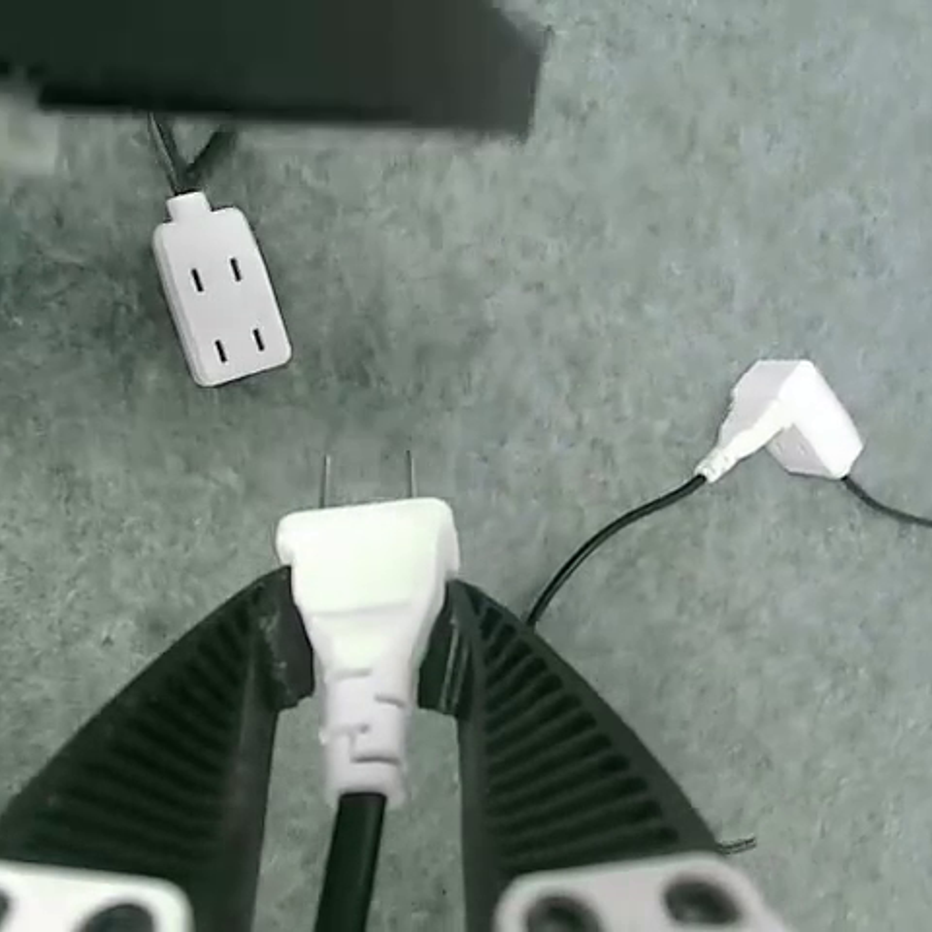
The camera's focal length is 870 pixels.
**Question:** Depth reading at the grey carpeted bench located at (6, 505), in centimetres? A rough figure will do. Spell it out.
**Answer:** Twenty-six centimetres

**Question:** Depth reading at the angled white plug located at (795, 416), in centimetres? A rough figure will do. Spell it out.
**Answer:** Thirty-three centimetres

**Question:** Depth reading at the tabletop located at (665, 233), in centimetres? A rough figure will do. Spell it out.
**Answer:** Thirty-four centimetres

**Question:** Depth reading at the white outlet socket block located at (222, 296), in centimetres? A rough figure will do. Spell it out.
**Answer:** Twenty-six centimetres

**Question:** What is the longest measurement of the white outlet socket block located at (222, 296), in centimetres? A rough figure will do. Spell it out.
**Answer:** Six centimetres

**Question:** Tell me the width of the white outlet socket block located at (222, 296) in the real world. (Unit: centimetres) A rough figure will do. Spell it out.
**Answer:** Three centimetres

